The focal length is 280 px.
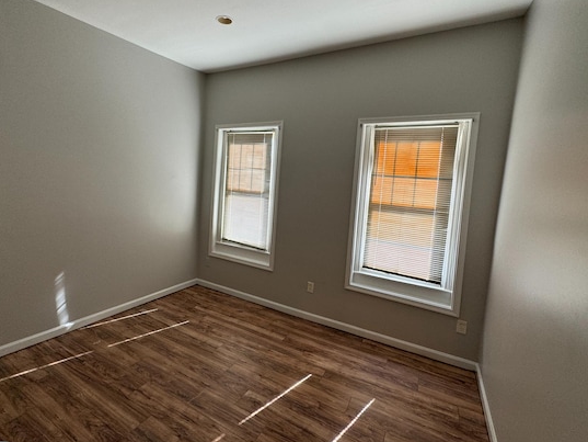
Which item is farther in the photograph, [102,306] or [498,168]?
[102,306]

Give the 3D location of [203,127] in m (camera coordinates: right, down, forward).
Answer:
(-1.21, -1.23, 3.56)

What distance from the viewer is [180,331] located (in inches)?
105

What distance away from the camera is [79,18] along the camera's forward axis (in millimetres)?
2172

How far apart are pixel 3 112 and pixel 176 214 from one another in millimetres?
1821

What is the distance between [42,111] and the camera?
205 cm

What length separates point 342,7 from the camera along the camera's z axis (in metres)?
2.03

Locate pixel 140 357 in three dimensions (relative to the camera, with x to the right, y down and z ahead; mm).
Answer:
(-1242, 1084, 2232)

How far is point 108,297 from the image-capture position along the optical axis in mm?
2776

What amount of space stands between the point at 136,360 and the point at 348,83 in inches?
120

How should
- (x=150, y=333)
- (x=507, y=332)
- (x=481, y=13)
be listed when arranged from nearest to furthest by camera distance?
1. (x=507, y=332)
2. (x=481, y=13)
3. (x=150, y=333)

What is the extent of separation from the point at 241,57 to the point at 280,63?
44 cm

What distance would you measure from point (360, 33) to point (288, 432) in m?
3.00

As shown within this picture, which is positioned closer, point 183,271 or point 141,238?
point 141,238

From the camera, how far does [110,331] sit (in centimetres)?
255

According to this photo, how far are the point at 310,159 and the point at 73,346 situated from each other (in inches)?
107

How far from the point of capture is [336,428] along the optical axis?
5.92ft

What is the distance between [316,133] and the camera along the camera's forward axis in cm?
289

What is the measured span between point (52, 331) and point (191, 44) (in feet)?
9.66

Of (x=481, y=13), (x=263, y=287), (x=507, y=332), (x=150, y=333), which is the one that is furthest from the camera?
(x=263, y=287)

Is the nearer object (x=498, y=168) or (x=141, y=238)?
(x=498, y=168)

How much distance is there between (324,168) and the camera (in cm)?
289

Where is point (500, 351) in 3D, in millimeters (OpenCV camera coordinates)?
(1237, 779, 1858)
